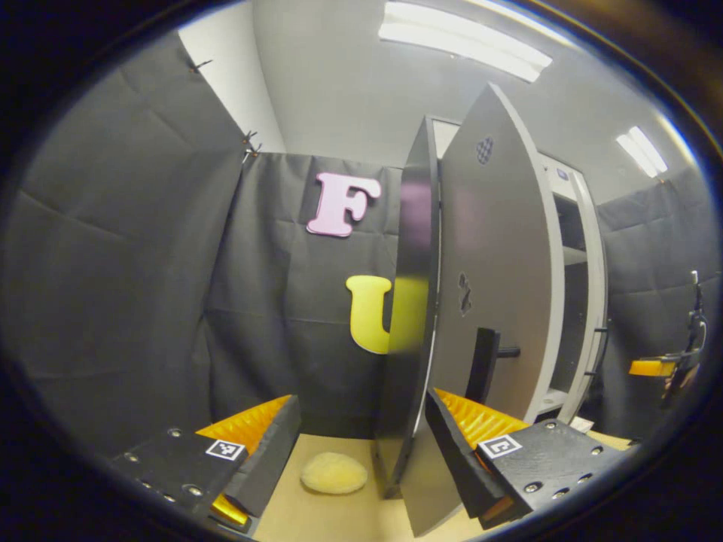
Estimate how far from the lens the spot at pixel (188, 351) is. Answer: Approximately 56.6 centimeters.
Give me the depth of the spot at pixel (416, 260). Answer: The spot at pixel (416, 260) sits about 48.0 centimeters away.
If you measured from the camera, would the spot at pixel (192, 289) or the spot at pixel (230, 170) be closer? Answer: Going with the spot at pixel (192, 289).
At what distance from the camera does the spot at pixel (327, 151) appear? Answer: Looks like 227.1 centimeters.
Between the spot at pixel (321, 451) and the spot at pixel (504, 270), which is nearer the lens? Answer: the spot at pixel (504, 270)
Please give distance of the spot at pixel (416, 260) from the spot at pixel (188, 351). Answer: About 72.3 centimeters.
